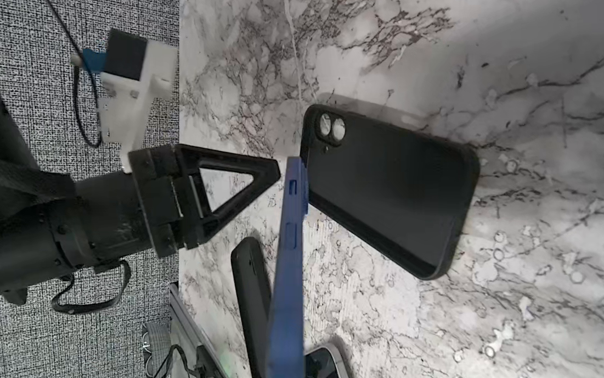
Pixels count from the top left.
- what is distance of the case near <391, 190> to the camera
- 9.4 inches.
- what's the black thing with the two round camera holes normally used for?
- it's a phone case, used to protect a phone from drops and scratches.
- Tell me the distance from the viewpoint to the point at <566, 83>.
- 6.3 inches.
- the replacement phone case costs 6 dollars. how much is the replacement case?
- the replacement case costs 6 dollars.
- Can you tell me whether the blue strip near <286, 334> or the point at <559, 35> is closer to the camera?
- The blue strip near <286, 334>.
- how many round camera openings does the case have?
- two
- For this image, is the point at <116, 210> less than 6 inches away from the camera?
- No.
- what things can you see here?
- a black phone case, a blue strip, a robot arm with a black gripper, a long dark object, a marbled surface, some cables
